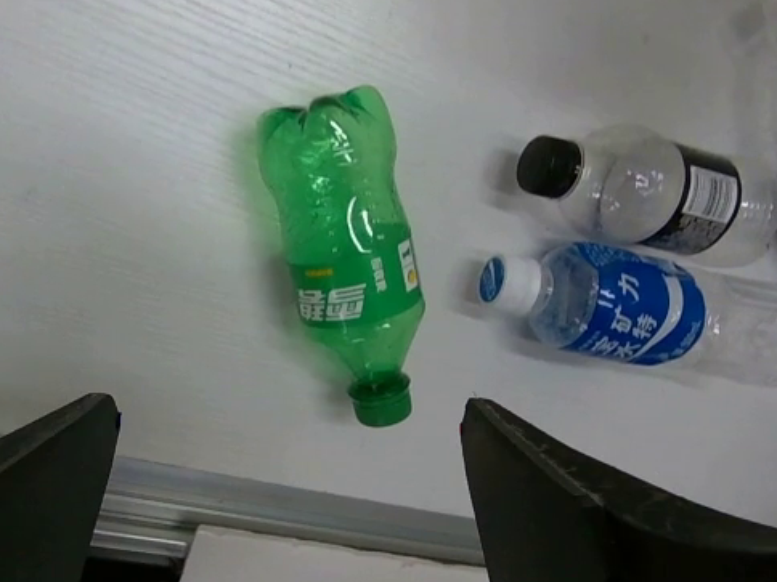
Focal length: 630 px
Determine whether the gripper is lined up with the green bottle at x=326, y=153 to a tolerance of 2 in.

yes

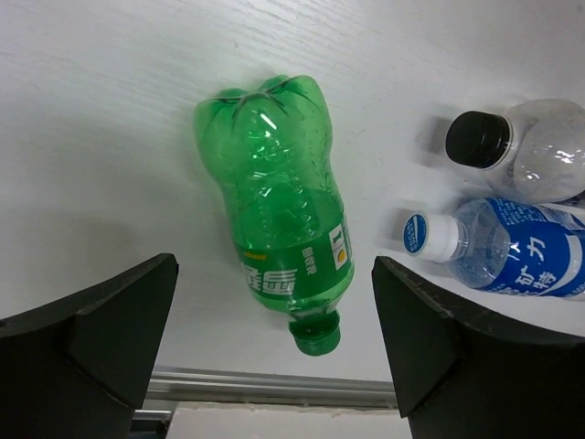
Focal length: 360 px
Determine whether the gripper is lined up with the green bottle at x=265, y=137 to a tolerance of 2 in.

yes

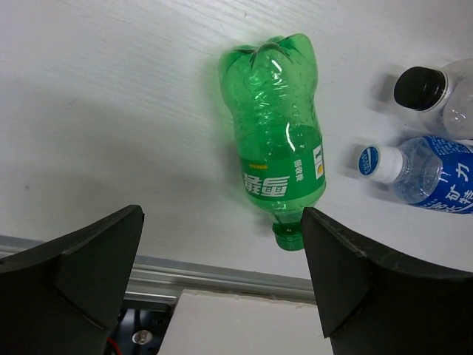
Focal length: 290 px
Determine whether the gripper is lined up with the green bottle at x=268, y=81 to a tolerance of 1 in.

no

